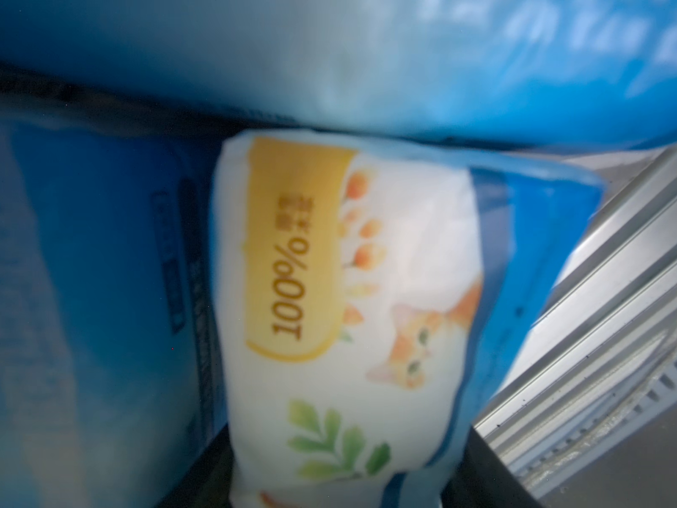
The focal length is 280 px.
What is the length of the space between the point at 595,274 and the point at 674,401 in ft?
0.366

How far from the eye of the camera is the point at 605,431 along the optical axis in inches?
7.03

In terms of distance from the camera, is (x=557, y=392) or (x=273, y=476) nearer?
(x=273, y=476)

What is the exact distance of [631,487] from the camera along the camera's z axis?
198mm

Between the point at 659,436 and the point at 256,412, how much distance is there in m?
0.274

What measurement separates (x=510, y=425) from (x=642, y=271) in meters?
0.113

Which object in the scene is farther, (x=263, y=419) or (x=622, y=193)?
(x=622, y=193)

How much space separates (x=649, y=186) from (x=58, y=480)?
228mm

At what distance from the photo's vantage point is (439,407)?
0.175 feet

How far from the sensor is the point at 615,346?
158 mm

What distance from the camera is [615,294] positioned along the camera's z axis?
147 millimetres

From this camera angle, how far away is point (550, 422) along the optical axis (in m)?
0.179

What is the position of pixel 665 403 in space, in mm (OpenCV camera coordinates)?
(206, 88, 172)

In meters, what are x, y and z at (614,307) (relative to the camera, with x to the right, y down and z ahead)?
(0.151, 0.027, 0.150)

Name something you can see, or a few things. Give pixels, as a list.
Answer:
- yellow label [319, 296]

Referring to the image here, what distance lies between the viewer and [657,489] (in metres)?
0.199

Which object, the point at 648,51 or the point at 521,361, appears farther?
the point at 521,361

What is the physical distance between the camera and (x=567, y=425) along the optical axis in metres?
0.180
